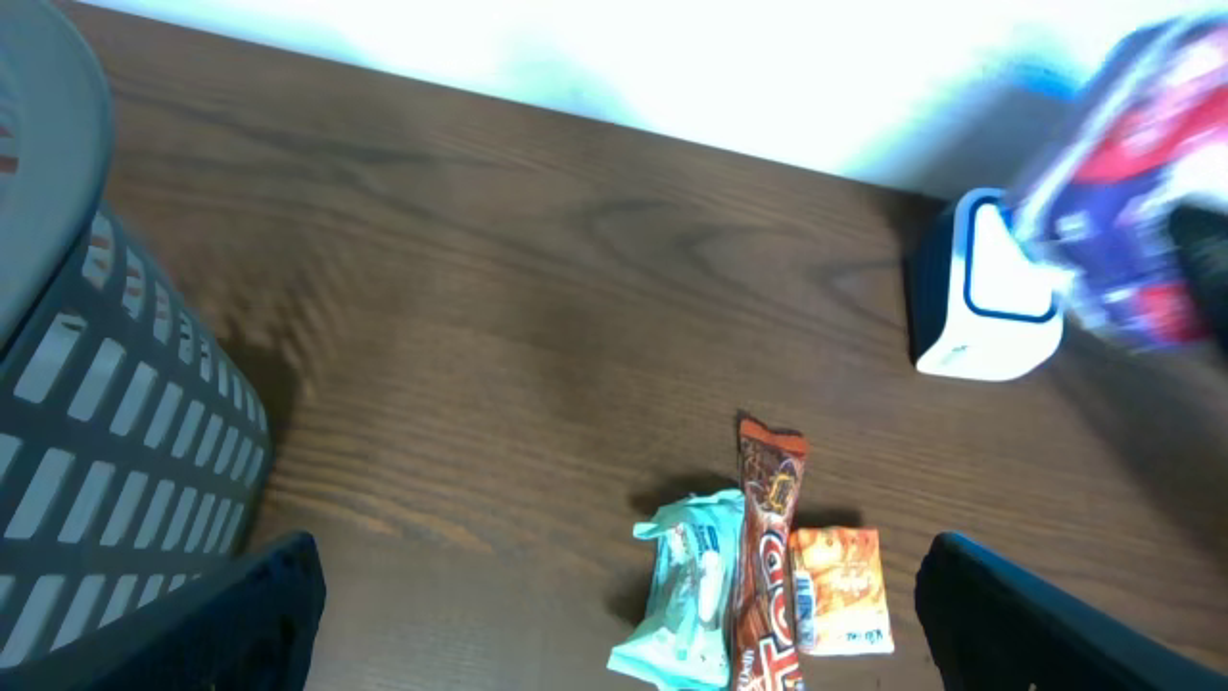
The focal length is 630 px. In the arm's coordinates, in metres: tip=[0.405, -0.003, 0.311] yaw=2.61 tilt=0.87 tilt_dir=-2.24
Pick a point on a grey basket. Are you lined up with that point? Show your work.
Grey basket: at (96, 423)
Going straight down, the gripper lands at: (536, 599)
Offset right in the image: about -0.154 m
Offset up in the image: about 0.049 m
Image right, in the arm's axes = (cos(yaw), sin(yaw)) = (cos(2.61), sin(2.61)) = (-0.862, 0.507)
Image up, in the arm's axes = (-sin(yaw), cos(yaw)) = (-0.507, -0.862)
Move = offset right * image right + offset up * image up = -0.154 * (-0.862, 0.507) + 0.049 * (-0.507, -0.862) = (0.108, -0.120) m
Goal = tip + move = (0.405, -0.003) + (0.108, -0.120) = (0.513, -0.123) m
Length of the move = sqrt(0.108^2 + (-0.120)^2) = 0.161 m
Lined up (within 0.02 m)? 0.161 >= 0.02, so no
